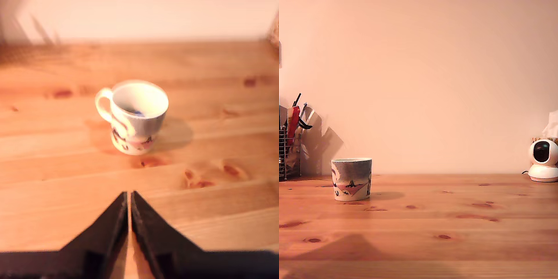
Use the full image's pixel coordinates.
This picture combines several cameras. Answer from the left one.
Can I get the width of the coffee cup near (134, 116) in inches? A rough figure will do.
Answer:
Around 3 inches
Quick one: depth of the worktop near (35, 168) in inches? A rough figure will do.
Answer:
Around 15 inches
